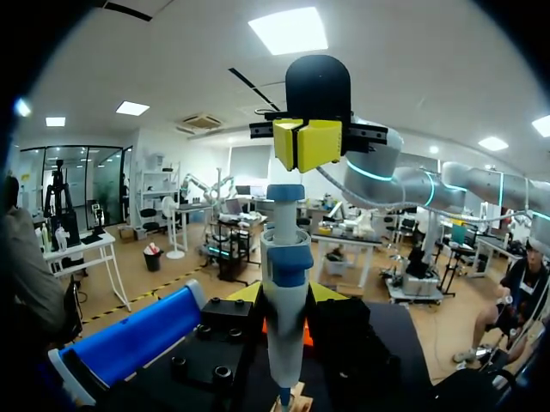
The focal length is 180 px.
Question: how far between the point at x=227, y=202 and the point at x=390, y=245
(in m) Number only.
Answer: 3.78

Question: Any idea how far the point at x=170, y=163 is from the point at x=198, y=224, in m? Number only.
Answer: 1.92

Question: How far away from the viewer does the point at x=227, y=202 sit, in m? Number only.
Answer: 2.18

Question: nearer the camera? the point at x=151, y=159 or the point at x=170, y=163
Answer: point at x=151, y=159

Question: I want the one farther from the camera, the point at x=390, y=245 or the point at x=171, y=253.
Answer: point at x=390, y=245

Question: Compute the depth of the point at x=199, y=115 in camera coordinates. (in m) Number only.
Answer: 3.09

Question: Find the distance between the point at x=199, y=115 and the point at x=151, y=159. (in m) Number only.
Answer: 1.72

